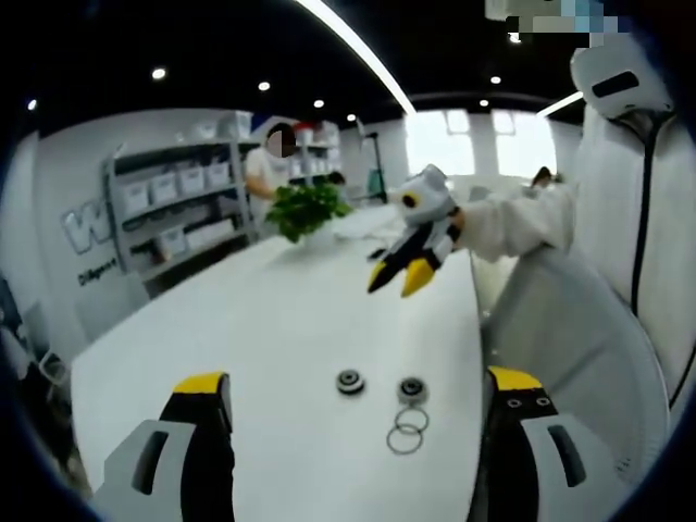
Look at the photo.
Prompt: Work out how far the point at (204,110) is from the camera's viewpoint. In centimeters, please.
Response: 208.0

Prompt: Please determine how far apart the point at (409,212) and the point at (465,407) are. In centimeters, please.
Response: 29.0

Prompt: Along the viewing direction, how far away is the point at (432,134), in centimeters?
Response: 448.3

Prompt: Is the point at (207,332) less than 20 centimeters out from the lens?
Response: no

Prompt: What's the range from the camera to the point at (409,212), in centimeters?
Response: 32.6

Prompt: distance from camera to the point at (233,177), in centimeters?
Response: 223.5

